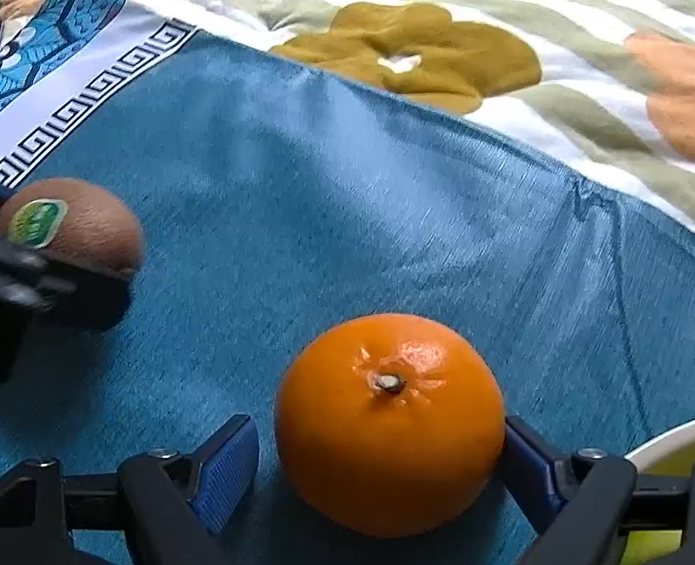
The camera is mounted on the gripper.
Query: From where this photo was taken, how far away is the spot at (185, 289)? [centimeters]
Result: Roughly 20.3 centimeters.
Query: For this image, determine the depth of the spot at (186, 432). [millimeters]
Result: I'd estimate 173 millimeters.
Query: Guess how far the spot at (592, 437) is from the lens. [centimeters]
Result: The spot at (592, 437) sits about 16.8 centimeters away.
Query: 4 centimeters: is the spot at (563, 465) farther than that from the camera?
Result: Yes
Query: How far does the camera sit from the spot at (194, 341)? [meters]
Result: I'd estimate 0.192 meters.
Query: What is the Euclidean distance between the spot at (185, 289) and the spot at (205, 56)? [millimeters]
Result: About 153 millimeters, straight-line.
